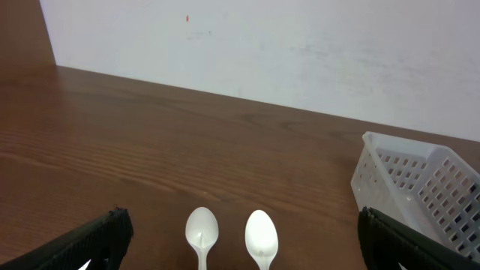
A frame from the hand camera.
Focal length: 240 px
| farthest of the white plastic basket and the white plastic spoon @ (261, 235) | the white plastic basket |
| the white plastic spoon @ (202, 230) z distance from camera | 27 centimeters |
